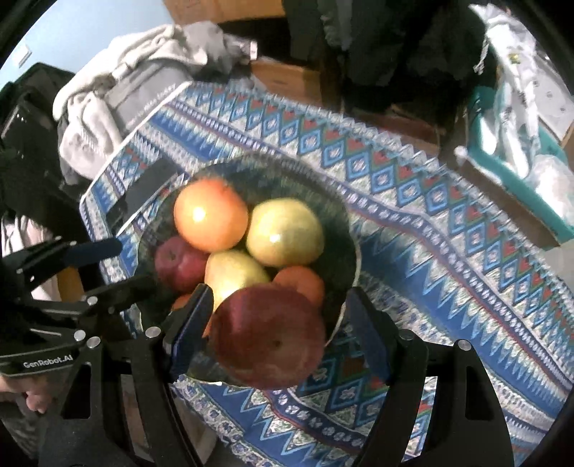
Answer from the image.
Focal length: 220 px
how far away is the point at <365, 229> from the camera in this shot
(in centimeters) ~21.9 cm.
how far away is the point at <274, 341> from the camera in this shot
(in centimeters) ~11.0 cm.
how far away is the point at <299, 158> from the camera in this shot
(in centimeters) ~27.8 cm.
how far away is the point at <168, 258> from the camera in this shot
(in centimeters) ~20.5 cm.
